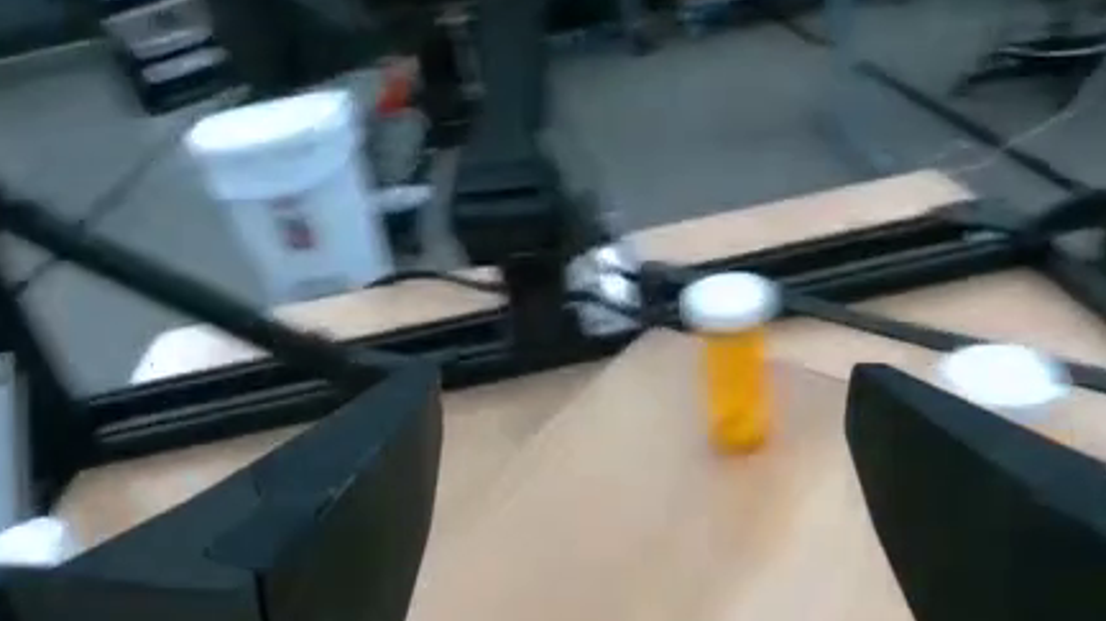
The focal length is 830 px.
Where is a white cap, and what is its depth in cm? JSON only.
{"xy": [731, 300], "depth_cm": 26.8}
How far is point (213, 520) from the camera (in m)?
0.064
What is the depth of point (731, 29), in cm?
437.6
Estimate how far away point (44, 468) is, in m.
0.579
